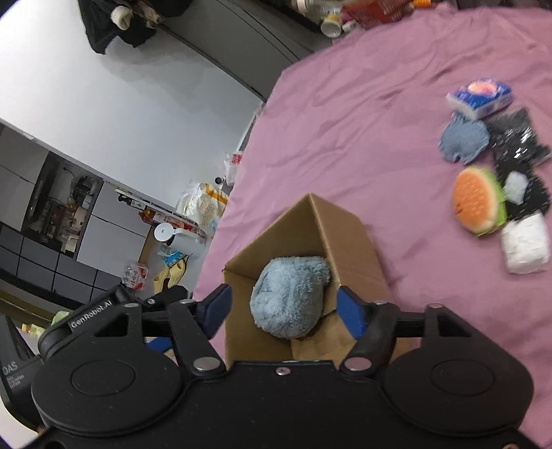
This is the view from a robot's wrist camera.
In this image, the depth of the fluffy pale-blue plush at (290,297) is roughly twenty-four centimetres.
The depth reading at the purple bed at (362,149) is thirty-three centimetres.
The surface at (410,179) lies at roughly twenty-six centimetres from the camera.
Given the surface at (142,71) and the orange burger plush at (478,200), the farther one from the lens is the surface at (142,71).
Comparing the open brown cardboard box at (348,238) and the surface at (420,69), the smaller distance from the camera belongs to the open brown cardboard box at (348,238).
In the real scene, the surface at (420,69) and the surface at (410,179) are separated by twenty centimetres, point to point.
